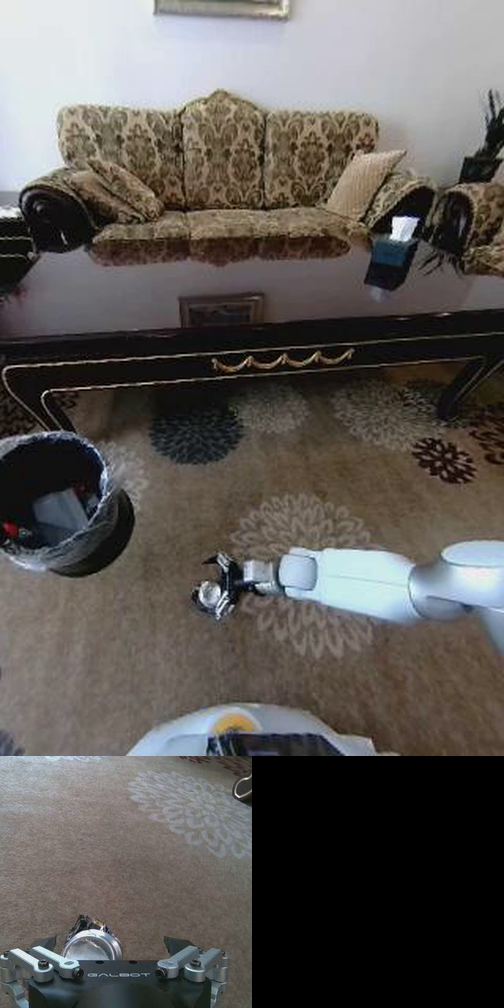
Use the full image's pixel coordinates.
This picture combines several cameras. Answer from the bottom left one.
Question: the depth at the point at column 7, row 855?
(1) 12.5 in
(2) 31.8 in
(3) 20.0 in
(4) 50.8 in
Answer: (1) 12.5 in

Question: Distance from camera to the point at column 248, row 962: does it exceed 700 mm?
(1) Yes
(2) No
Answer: (2) No

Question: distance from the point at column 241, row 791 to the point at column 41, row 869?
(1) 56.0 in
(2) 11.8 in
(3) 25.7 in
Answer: (3) 25.7 in

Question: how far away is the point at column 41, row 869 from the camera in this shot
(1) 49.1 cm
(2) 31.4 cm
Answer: (2) 31.4 cm

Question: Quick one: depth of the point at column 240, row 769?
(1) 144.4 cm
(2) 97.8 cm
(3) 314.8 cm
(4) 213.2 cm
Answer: (2) 97.8 cm

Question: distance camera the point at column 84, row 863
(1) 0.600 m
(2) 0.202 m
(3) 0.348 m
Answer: (3) 0.348 m

